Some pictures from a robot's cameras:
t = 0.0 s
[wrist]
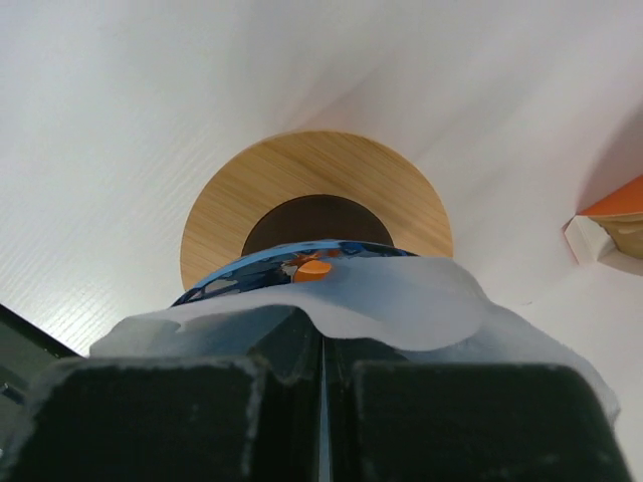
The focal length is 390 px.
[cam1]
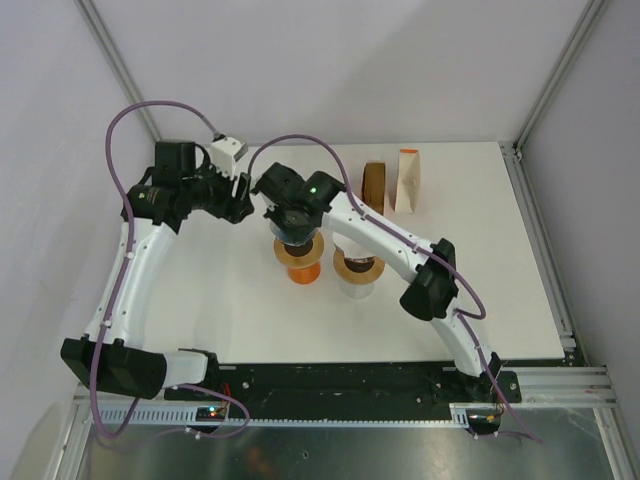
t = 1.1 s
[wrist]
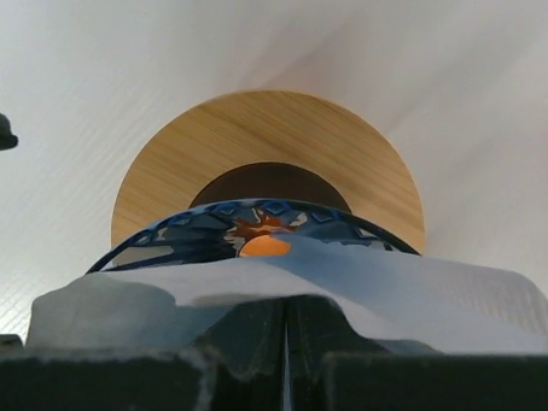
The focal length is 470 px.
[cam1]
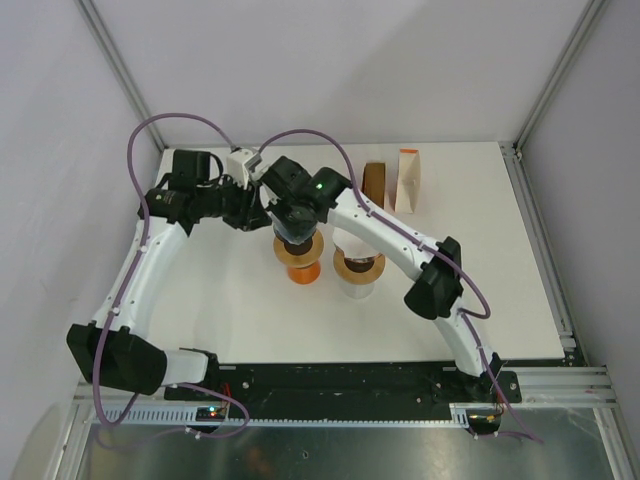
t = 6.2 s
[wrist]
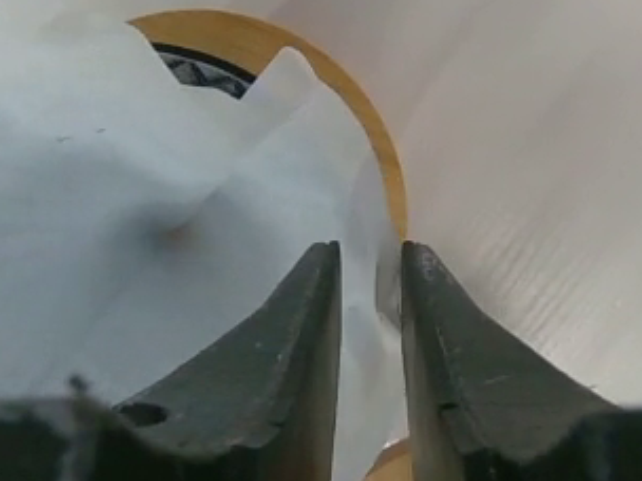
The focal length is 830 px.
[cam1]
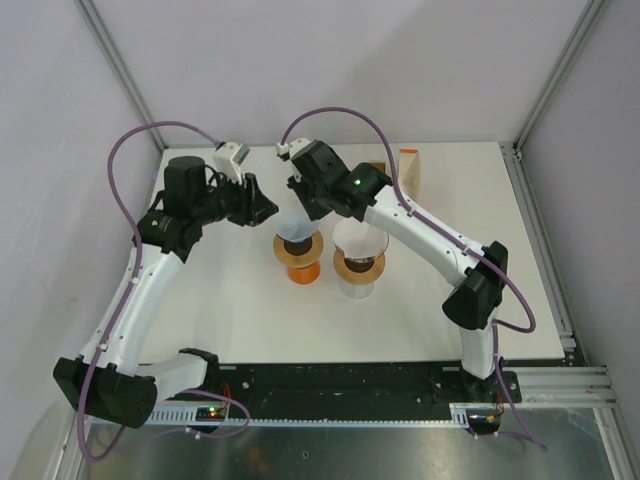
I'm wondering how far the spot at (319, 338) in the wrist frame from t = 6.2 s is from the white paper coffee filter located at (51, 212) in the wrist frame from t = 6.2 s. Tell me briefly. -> Just about 86 mm.
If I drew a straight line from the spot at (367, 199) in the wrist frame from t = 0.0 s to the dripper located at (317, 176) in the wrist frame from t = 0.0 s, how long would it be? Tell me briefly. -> Somewhere around 22 mm.
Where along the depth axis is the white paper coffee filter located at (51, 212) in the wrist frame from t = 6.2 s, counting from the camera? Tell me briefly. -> Roughly 169 mm.
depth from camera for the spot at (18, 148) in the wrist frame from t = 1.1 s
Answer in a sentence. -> I'd estimate 307 mm.
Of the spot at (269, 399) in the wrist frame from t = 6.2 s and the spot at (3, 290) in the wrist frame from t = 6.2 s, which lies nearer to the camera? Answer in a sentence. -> The spot at (269, 399) in the wrist frame from t = 6.2 s is nearer the lens.
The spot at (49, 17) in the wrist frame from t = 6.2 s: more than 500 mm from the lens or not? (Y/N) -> N
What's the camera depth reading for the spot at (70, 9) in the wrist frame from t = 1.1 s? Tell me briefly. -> Approximately 283 mm.
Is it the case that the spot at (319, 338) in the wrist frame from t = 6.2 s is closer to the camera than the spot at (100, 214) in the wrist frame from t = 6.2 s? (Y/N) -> Y
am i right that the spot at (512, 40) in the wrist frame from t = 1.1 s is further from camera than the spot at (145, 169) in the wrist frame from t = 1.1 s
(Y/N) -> Y
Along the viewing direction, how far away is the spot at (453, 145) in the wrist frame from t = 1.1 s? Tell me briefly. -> Depth: 311 mm.
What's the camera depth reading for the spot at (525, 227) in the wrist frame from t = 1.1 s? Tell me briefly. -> 329 mm or so.
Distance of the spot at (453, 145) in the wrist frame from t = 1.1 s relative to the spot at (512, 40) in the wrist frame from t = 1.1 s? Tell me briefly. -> 73 mm or so.
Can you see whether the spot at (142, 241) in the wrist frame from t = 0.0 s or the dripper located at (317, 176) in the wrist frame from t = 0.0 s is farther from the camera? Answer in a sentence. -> The spot at (142, 241) in the wrist frame from t = 0.0 s sits farther back.
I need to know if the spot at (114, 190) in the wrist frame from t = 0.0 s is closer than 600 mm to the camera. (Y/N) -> Y
